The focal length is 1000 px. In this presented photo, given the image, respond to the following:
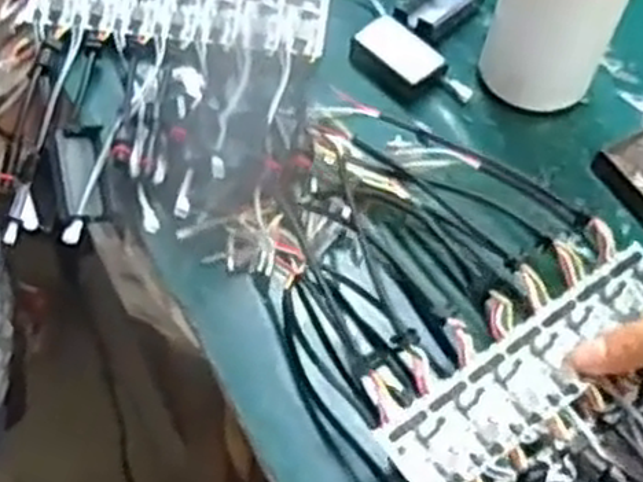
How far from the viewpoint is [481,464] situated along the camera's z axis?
441 mm

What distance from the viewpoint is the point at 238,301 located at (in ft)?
1.668

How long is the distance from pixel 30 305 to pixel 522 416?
2.998ft

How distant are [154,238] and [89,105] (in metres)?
0.098

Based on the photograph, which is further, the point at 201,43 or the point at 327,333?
the point at 201,43

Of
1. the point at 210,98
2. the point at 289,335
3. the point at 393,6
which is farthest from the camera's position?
the point at 393,6

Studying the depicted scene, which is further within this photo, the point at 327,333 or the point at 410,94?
the point at 410,94

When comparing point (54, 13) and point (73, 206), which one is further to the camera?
point (54, 13)

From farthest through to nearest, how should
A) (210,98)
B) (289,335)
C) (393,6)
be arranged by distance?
1. (393,6)
2. (210,98)
3. (289,335)

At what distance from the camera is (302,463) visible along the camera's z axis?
46.7 cm

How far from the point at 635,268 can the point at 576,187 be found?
80 mm

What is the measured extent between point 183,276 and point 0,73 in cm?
18.1

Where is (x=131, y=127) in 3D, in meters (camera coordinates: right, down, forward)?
(-0.103, -0.062, 0.539)

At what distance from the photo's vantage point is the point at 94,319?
116.5 centimetres

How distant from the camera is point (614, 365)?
0.464 metres

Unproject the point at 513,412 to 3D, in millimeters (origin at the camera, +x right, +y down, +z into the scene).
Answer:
(84, 76, 454)

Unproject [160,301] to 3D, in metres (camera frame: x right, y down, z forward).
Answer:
(-0.088, 0.033, 0.540)

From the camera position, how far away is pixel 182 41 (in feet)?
1.928

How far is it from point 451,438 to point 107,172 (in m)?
0.229

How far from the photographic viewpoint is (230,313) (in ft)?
1.659

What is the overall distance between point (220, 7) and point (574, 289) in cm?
26.4

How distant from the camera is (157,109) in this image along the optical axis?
0.547m

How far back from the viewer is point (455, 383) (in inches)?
18.00
